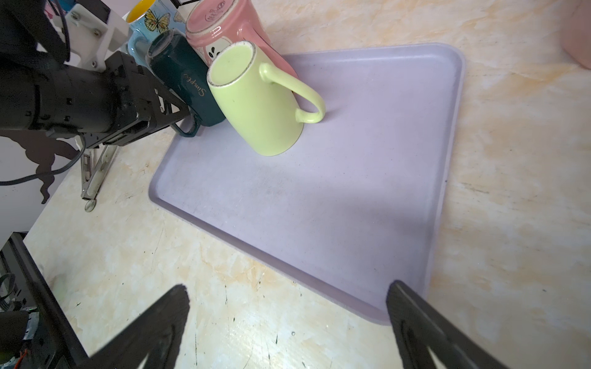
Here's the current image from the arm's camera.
(1) What's the planar correction from the current tool axis to the light green mug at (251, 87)?
Solution: It needs 3.8 cm left and 7.1 cm up.
(2) which direction should the robot hand go, and how much, to face the handle at (271, 74) straight on
Solution: 1.7 cm left and 8.1 cm up to line up with the handle at (271, 74).
(3) Are the gripper fingertips closer than 20 cm to the tray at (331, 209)? Return a boolean.
Solution: true
(4) find the forward offset of the light green mug from the fingertips along the approach axis
Solution: Around 15.4 cm to go.
